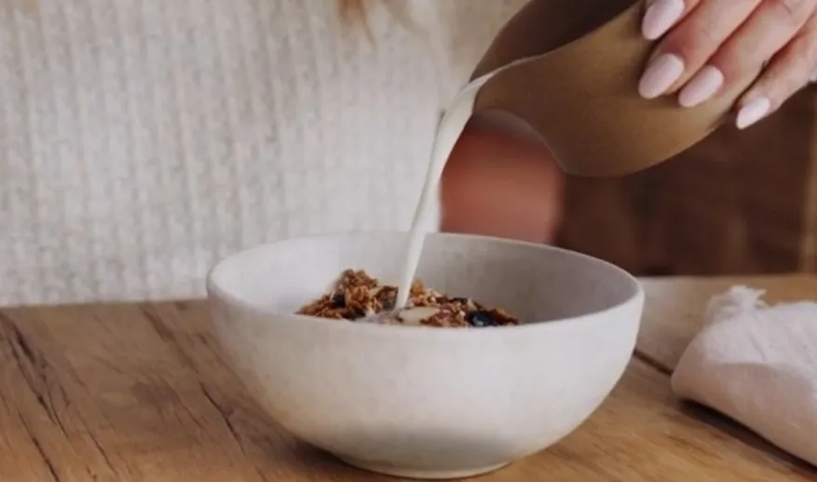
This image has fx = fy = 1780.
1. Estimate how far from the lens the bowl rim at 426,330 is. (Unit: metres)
approx. 0.596 metres
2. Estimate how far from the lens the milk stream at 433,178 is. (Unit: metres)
approx. 0.743 metres
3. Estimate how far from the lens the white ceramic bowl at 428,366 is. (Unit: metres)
approx. 0.600 metres
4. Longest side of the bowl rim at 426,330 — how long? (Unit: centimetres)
approx. 14.9 centimetres
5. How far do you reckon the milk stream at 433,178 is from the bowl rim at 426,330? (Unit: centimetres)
approx. 15.7 centimetres
